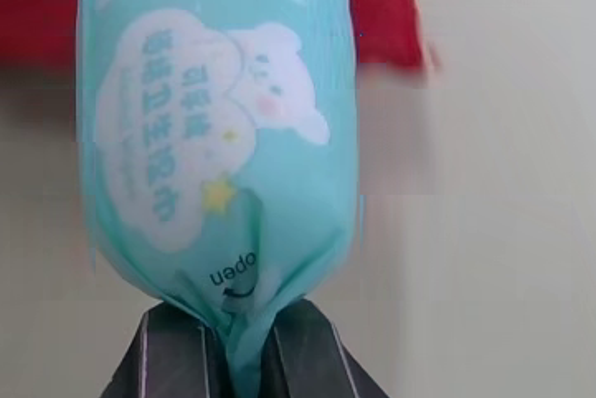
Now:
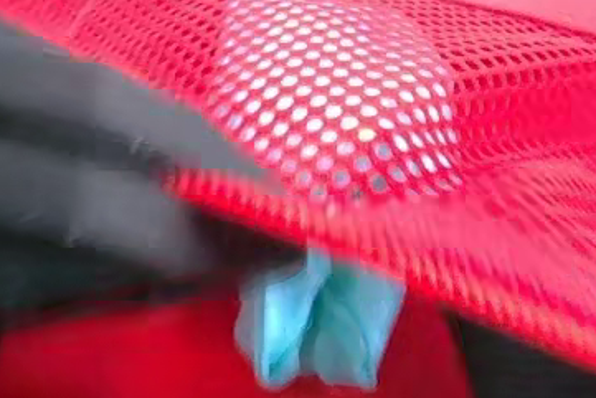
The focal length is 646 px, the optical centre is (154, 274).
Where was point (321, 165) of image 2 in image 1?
moved
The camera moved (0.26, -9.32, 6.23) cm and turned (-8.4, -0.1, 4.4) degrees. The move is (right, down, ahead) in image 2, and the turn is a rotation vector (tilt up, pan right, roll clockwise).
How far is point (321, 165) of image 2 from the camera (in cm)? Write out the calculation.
Same point in image 1: it moved, so can't triangulate
Depth by eye ≈ 7.7 cm
